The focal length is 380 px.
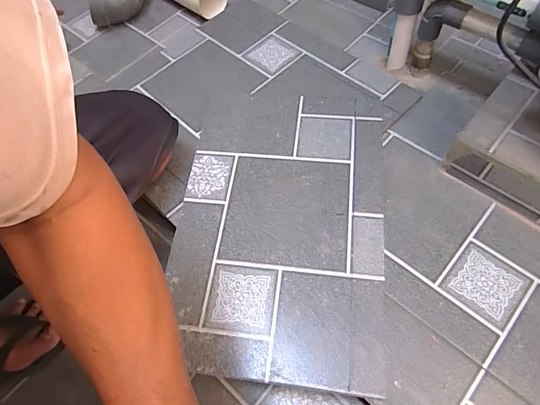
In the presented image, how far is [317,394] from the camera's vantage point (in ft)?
1.830

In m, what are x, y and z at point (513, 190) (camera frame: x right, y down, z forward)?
(0.363, -0.018, 0.573)

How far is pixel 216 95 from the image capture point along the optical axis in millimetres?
752

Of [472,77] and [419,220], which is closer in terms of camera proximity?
[419,220]

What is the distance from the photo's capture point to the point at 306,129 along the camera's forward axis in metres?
0.686

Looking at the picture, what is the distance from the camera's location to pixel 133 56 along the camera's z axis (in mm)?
846

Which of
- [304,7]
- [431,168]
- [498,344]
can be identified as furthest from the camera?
[304,7]

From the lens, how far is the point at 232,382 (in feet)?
1.884

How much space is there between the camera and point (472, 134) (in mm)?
575

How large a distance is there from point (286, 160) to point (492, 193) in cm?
33.0

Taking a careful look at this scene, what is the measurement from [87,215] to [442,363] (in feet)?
1.552

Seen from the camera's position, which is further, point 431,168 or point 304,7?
point 304,7

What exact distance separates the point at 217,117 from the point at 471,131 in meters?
0.432

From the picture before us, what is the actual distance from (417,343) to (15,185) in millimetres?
498

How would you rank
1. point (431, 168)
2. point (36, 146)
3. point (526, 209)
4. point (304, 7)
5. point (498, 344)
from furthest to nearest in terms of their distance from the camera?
point (304, 7) → point (431, 168) → point (526, 209) → point (498, 344) → point (36, 146)

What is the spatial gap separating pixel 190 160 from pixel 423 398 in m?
0.500

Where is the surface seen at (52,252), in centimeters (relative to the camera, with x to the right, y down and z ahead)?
(-14.1, 3.3, 24.4)

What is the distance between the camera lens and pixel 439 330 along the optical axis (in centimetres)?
51.9

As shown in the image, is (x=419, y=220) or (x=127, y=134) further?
(x=419, y=220)

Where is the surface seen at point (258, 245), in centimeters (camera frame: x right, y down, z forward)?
(-1.8, 6.6, 58.1)

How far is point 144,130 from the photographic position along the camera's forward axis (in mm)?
543

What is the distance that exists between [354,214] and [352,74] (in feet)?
1.059

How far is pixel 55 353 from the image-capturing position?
0.614 meters
